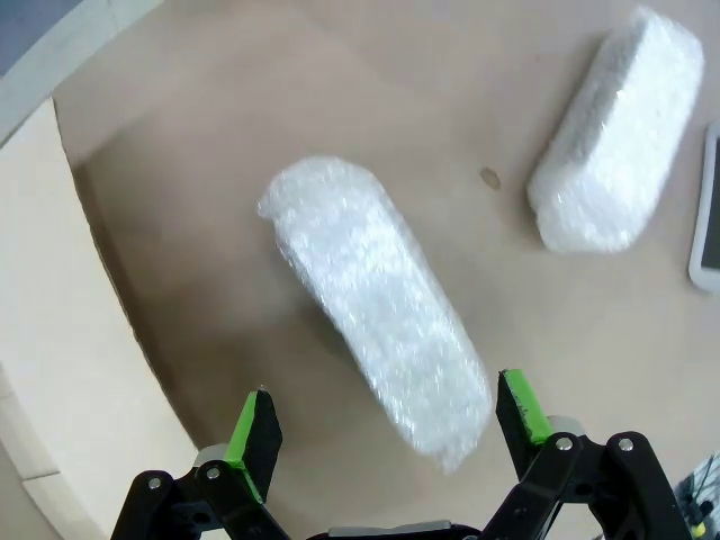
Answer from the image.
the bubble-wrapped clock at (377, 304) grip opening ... 0.053 m.
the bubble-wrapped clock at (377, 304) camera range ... 0.194 m.
